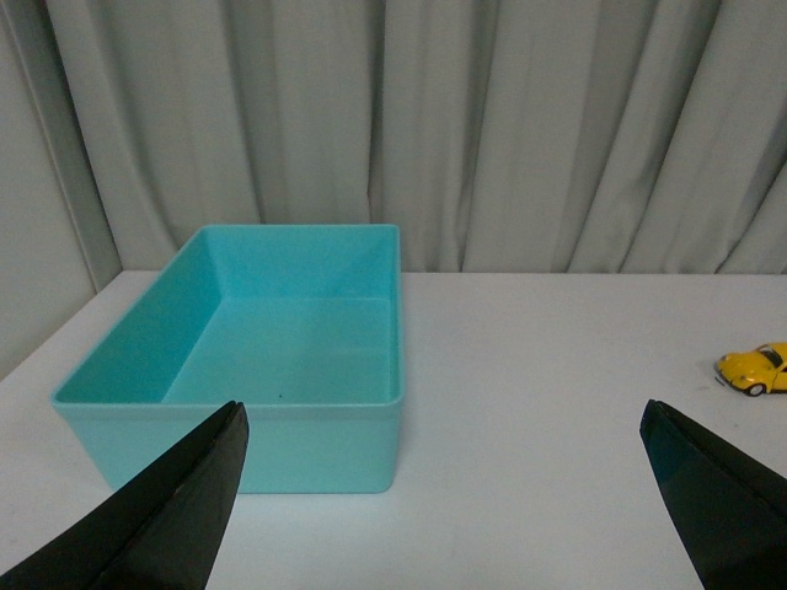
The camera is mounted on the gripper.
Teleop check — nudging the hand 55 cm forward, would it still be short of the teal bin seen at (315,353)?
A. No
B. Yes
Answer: A. No
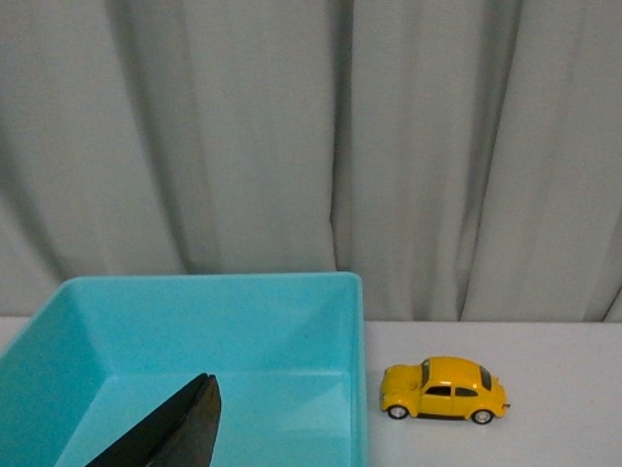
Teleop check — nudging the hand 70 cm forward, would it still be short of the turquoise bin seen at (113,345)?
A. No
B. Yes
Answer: A. No
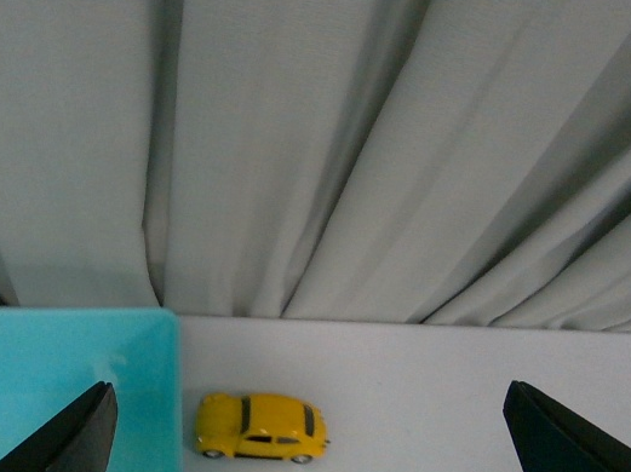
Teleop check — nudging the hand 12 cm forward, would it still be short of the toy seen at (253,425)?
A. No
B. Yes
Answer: B. Yes
